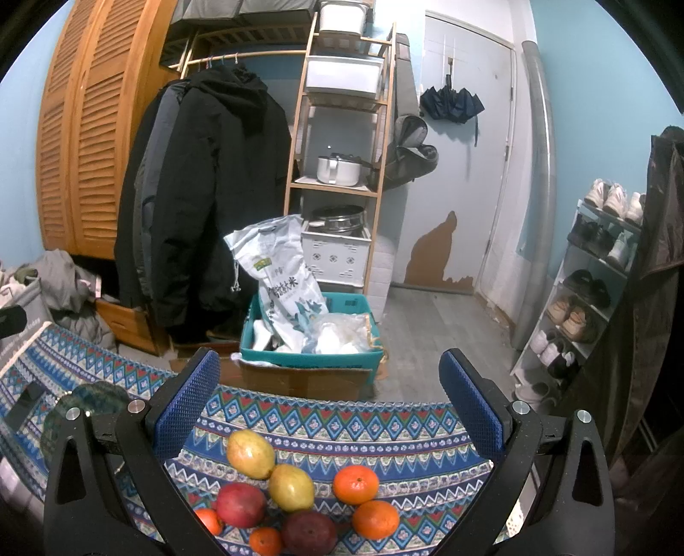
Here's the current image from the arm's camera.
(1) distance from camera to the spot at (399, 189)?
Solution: The camera is 42.1 in from the spot at (399, 189).
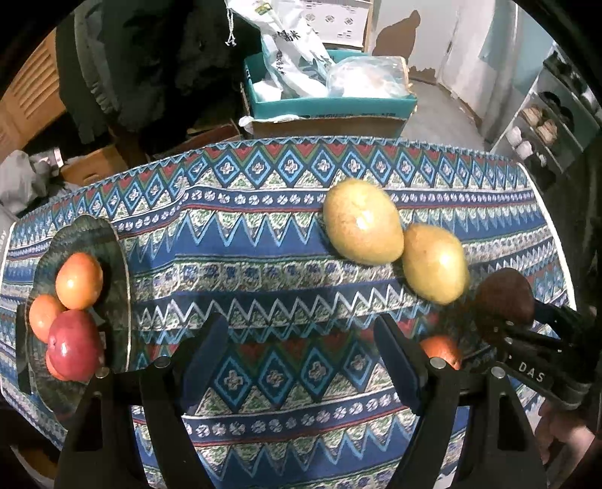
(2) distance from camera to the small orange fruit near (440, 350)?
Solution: The camera is 5.9 in from the small orange fruit near (440, 350).
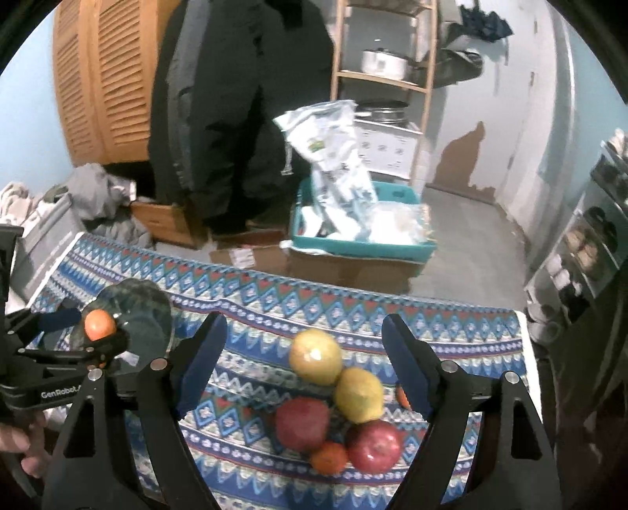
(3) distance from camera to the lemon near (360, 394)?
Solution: The camera is 10.0 in from the lemon near (360, 394).
